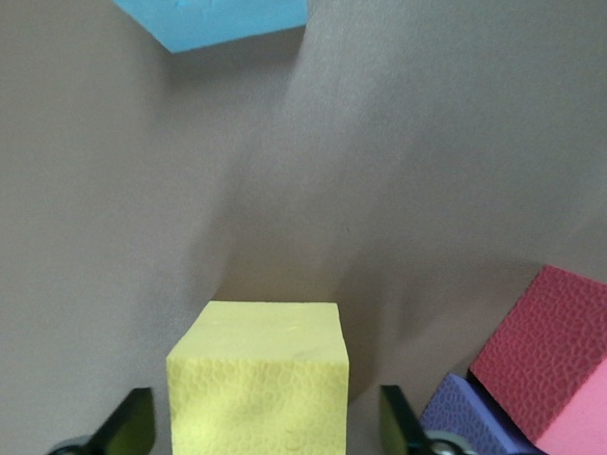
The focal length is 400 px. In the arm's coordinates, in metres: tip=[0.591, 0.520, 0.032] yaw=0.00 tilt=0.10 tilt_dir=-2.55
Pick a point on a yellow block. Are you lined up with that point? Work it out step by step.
Yellow block: at (261, 415)
Going straight down, the gripper lands at: (267, 395)
Offset right in the image: about 0.002 m
Offset up in the image: about 0.011 m (measured parallel to the ground, though from here the point appears below the landing spot)
Image right, in the arm's axes = (cos(yaw), sin(yaw)) = (cos(0.00), sin(0.00)) = (1.000, 0.000)
Image up, in the arm's axes = (-sin(yaw), cos(yaw)) = (0.000, 1.000)
Move = offset right * image right + offset up * image up = 0.002 * (1.000, 0.000) + 0.011 * (0.000, 1.000) = (0.002, 0.011) m
New position = tip + move = (0.591, 0.520) + (0.002, 0.011) = (0.593, 0.531) m
Length of the move = sqrt(0.002^2 + 0.011^2) = 0.011 m
Lined up (within 0.02 m)? 0.011 < 0.02, so yes
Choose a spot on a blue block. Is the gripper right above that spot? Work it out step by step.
Blue block: at (219, 19)
Going straight down, the gripper lands at: (267, 395)
Offset right in the image: about -0.015 m
Offset up in the image: about 0.146 m
Image right, in the arm's axes = (cos(yaw), sin(yaw)) = (cos(0.00), sin(0.00)) = (1.000, 0.000)
Image up, in the arm's axes = (-sin(yaw), cos(yaw)) = (0.000, 1.000)
Move = offset right * image right + offset up * image up = -0.015 * (1.000, 0.000) + 0.146 * (0.000, 1.000) = (-0.015, 0.146) m
New position = tip + move = (0.591, 0.520) + (-0.015, 0.146) = (0.576, 0.666) m
Length of the move = sqrt((-0.015)^2 + 0.146^2) = 0.147 m
Lined up (within 0.02 m)? 0.147 >= 0.02, so no
